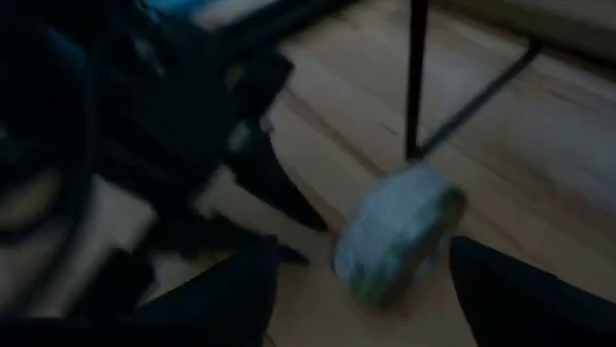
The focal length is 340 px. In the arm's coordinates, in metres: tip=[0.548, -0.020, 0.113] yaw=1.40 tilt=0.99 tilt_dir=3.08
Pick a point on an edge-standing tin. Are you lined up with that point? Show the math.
Edge-standing tin: pixel (397, 232)
Where the gripper would land if it went straight down: (379, 331)
Error right in the image ≈ 0.014 m
Error up in the image ≈ 0.036 m
Image right, in the arm's axes = (cos(yaw), sin(yaw)) = (cos(1.40), sin(1.40)) = (0.170, 0.985)
Image up, in the arm's axes = (-sin(yaw), cos(yaw)) = (-0.985, 0.170)
Move = error right * image right + error up * image up = 0.014 * (0.170, 0.985) + 0.036 * (-0.985, 0.170) = (-0.033, 0.020) m
Goal = tip + move = (0.548, -0.020) + (-0.033, 0.020) = (0.515, 0.000) m
Length of the move = sqrt((-0.033)^2 + 0.020^2) = 0.039 m
Lined up (within 0.02 m)? 0.039 >= 0.02, so no
